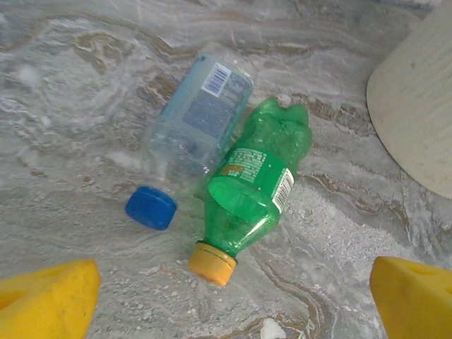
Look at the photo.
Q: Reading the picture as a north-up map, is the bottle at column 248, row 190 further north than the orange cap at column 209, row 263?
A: Yes.
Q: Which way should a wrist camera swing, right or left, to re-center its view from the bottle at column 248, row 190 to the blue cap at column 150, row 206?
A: Left.
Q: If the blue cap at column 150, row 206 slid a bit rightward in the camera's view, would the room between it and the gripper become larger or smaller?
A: Smaller.
